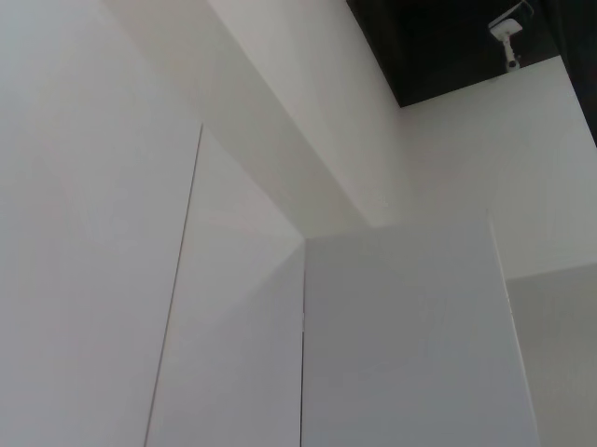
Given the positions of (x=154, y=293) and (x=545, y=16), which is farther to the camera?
(x=545, y=16)

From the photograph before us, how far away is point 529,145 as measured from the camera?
2.289 m

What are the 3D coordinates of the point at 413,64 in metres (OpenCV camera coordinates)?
(0.585, -0.781, 2.756)

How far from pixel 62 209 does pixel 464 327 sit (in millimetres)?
730

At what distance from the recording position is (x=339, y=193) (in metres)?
1.662

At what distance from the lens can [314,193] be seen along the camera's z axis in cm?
148.9

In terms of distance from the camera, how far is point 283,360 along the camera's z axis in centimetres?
103.6

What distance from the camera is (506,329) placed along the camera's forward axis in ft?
3.326

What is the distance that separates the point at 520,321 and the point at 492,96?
1.096m

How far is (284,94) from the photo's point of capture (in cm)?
148.5

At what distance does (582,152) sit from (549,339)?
0.778 meters

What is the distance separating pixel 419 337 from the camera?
106.0cm

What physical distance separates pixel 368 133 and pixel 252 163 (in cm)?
97.1

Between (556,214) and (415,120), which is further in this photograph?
(415,120)

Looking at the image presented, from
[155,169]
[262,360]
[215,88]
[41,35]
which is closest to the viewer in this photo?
[41,35]

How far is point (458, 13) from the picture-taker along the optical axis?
9.075 feet

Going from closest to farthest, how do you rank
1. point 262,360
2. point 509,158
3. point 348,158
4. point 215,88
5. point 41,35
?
point 41,35 < point 262,360 < point 215,88 < point 348,158 < point 509,158

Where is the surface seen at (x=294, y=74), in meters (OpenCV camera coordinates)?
(0.005, -0.420, 1.576)

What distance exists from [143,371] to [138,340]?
1.48 inches

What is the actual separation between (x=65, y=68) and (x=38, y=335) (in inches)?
12.69

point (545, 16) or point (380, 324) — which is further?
point (545, 16)

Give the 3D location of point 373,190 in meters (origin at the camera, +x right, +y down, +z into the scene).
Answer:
(0.283, -0.125, 1.977)

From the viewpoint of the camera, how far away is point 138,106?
0.803 m
